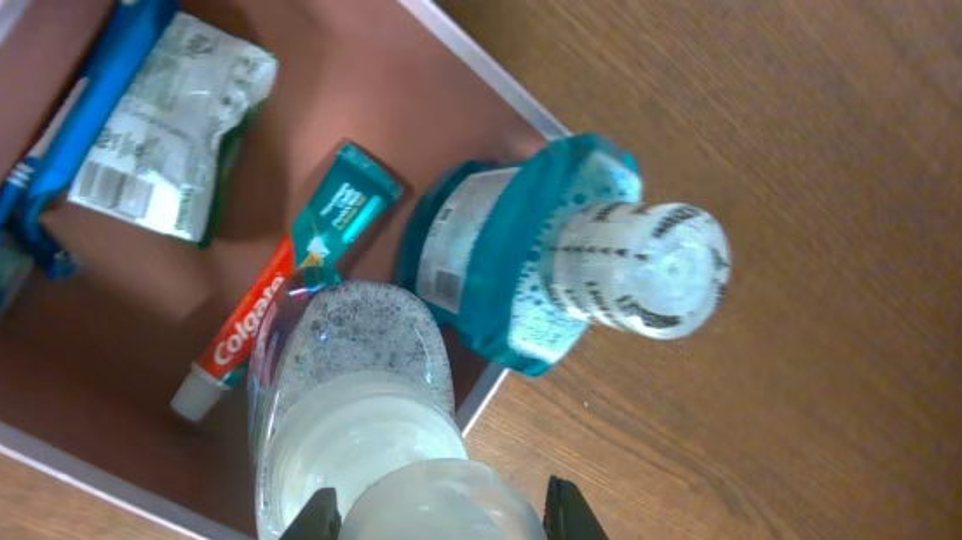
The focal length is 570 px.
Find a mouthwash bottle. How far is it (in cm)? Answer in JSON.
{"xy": [541, 255], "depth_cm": 15.8}
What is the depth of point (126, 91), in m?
0.214
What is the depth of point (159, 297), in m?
0.258
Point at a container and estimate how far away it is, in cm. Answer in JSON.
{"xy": [49, 384], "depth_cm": 22.3}
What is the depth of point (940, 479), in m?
0.452
